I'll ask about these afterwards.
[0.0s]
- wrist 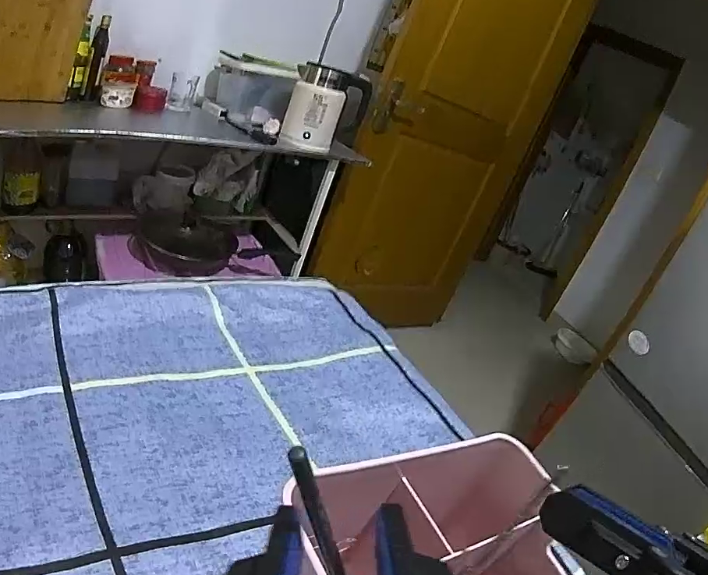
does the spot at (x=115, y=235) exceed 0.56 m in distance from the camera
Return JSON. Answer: {"estimate": true}
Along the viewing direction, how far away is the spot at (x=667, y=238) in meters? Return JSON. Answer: {"estimate_m": 2.34}
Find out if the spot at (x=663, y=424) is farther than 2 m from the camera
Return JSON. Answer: {"estimate": false}
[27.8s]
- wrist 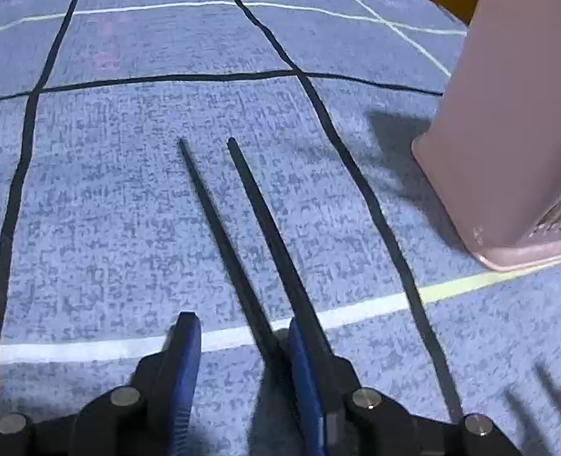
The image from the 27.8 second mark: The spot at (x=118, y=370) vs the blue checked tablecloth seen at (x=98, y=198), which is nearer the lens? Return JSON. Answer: {"estimate": "spot at (x=118, y=370)"}
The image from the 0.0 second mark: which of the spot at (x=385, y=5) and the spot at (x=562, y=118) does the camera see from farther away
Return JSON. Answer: {"estimate": "spot at (x=562, y=118)"}
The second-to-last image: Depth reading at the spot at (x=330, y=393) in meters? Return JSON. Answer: {"estimate_m": 0.44}
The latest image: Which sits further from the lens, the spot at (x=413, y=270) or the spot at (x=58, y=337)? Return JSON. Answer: {"estimate": "spot at (x=413, y=270)"}
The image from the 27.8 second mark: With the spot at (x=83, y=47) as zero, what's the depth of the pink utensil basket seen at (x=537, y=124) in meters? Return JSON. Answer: {"estimate_m": -0.10}
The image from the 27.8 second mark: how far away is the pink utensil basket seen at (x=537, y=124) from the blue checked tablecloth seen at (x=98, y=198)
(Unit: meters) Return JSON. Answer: {"estimate_m": 0.19}
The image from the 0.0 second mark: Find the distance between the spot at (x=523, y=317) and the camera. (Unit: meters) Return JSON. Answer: {"estimate_m": 2.88}
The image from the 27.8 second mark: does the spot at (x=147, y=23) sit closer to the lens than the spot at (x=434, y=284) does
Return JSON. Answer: {"estimate": false}
